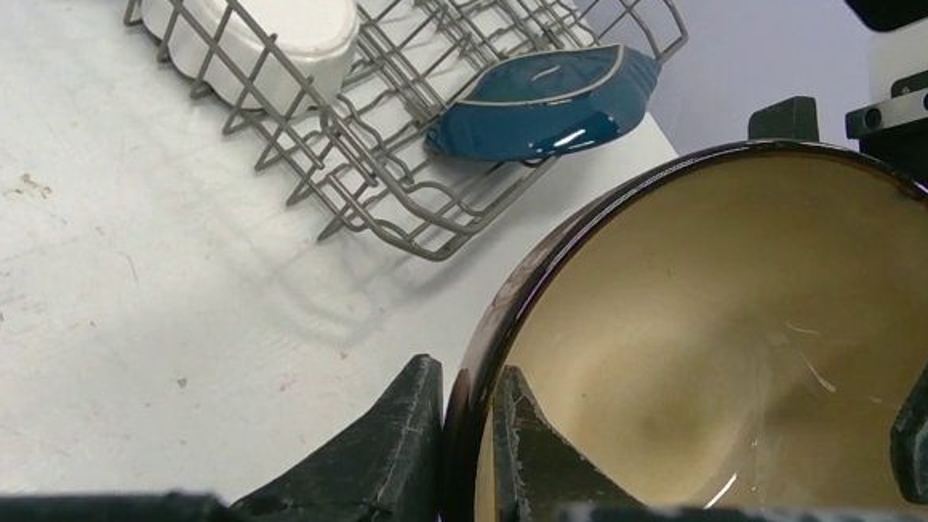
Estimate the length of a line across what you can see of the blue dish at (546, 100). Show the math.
Actual span ≈ 19.0 cm
Edge pixels: (426, 135), (656, 77)
Apparent span = √((656 − 426)² + (135 − 77)²) = 237 px
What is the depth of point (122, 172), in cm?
38.6
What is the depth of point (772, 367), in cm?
17.2
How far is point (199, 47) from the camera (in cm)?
41.1
